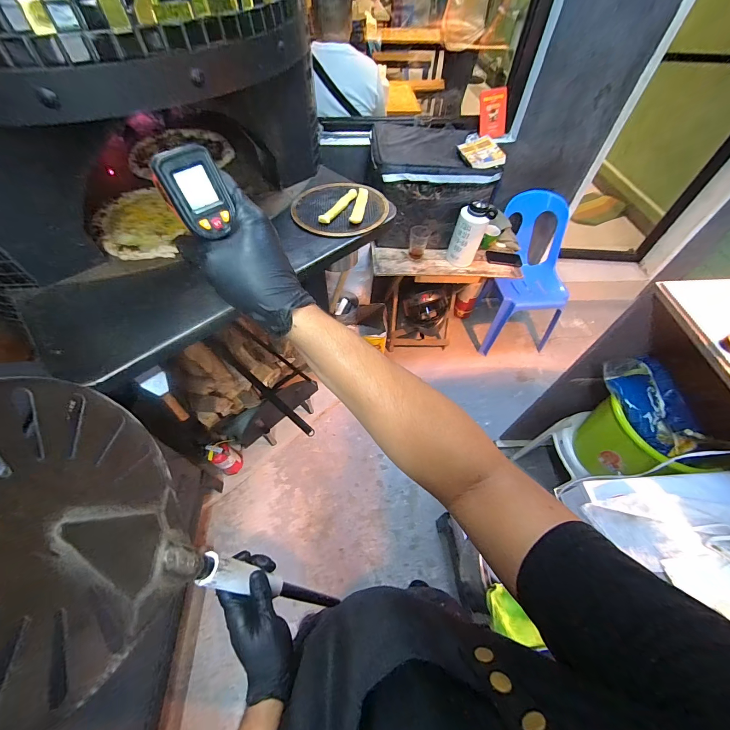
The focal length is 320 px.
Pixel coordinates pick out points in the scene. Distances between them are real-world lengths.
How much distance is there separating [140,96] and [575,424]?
1519 mm

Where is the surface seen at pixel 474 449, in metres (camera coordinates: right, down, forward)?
(0.107, 0.082, 0.313)

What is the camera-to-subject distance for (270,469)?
156.4cm

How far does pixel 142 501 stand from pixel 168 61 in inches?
21.23

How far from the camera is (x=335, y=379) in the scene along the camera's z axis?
1.002 ft

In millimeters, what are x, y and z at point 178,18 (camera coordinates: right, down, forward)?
(-233, -432, 396)

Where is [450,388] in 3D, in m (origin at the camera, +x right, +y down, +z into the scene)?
(0.519, 0.142, 1.937)

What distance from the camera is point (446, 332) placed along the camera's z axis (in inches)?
79.41

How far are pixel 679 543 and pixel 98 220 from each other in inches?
55.95

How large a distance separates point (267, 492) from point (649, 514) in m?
1.40

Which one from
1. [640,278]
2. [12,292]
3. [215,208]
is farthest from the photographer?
[640,278]

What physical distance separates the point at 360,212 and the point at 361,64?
3.960 feet

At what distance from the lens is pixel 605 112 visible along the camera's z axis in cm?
138.6

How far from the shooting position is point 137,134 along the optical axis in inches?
39.96

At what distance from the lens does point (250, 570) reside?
0.40m

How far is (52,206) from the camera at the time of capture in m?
0.58

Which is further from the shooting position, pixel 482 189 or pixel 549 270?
pixel 549 270

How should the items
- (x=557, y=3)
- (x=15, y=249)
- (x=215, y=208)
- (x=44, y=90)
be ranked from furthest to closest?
(x=557, y=3) → (x=15, y=249) → (x=44, y=90) → (x=215, y=208)

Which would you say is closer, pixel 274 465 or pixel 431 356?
pixel 274 465

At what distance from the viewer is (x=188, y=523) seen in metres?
1.21

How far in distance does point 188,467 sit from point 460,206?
1522 millimetres

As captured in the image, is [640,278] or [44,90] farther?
[640,278]

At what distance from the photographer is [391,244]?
1.44m
